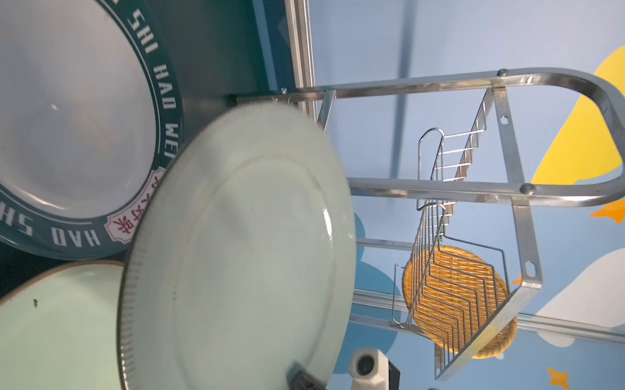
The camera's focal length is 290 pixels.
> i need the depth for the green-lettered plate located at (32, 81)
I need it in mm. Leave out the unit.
161
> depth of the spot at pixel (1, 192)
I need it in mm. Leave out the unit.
143
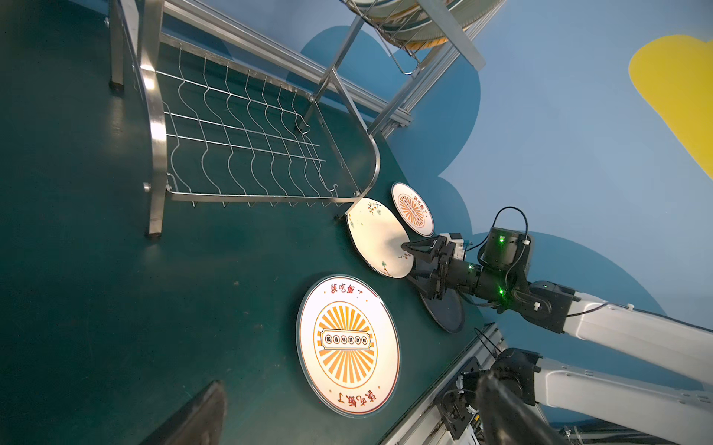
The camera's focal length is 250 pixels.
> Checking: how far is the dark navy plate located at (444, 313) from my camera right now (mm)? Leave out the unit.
579
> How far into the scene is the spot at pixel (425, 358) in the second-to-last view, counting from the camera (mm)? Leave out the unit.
841
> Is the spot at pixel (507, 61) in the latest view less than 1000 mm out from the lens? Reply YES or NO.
YES
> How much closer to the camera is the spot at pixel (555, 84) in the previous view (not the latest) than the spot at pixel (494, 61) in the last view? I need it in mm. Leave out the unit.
363
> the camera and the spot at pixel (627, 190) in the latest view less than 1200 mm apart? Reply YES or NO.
YES
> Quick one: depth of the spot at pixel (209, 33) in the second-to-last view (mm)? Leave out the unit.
350
